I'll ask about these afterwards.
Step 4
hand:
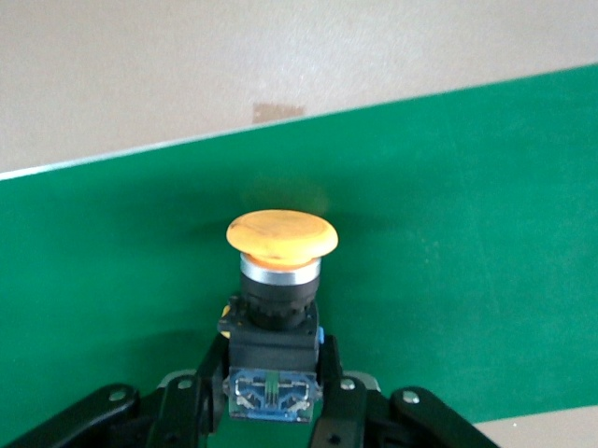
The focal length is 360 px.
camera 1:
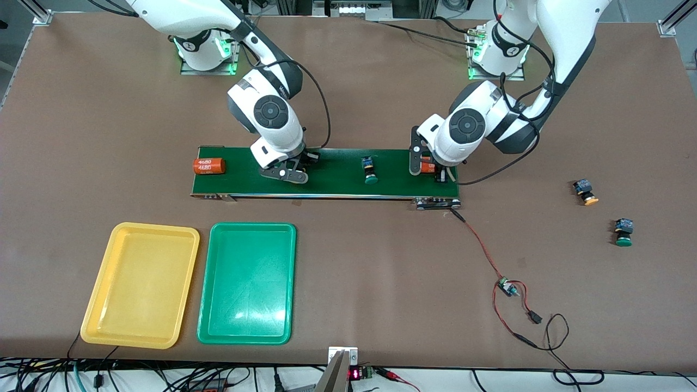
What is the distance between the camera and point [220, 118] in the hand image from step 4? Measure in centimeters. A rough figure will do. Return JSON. {"estimate_cm": 20}
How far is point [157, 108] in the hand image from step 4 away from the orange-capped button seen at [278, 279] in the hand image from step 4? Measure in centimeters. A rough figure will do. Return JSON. {"estimate_cm": 13}
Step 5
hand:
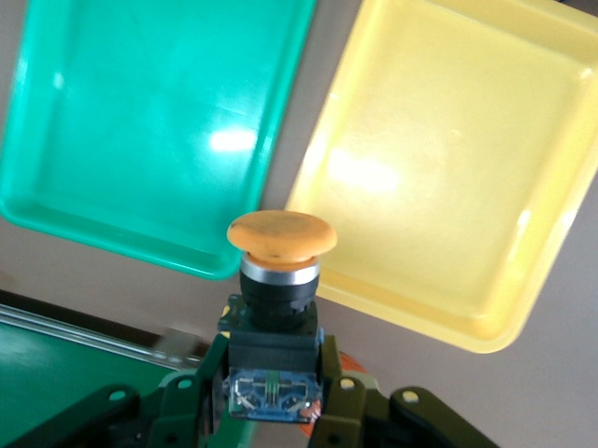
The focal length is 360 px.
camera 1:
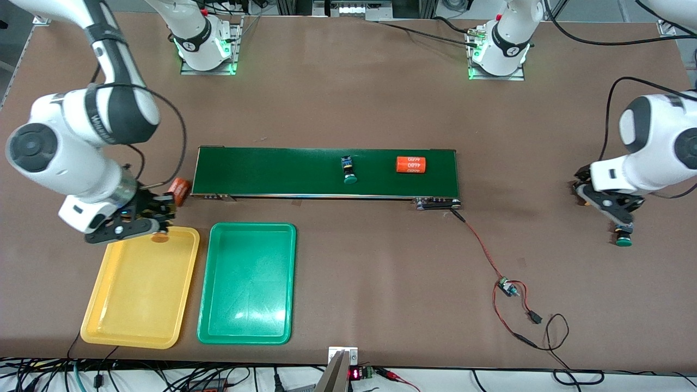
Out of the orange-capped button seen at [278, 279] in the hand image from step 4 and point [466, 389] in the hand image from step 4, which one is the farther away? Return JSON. {"estimate": "point [466, 389] in the hand image from step 4"}
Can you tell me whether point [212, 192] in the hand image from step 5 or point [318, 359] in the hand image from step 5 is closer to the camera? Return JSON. {"estimate": "point [318, 359] in the hand image from step 5"}
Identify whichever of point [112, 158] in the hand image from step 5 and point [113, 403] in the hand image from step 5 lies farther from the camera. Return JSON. {"estimate": "point [112, 158] in the hand image from step 5"}
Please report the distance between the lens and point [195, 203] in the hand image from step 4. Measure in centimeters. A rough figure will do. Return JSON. {"estimate_cm": 14}
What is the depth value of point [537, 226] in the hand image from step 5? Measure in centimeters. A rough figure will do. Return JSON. {"estimate_cm": 37}
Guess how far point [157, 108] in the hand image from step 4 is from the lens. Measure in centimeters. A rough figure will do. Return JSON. {"estimate_cm": 20}
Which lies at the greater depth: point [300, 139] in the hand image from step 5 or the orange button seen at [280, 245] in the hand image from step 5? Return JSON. {"estimate": "point [300, 139] in the hand image from step 5"}
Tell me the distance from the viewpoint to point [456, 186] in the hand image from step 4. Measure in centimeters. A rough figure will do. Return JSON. {"estimate_cm": 14}
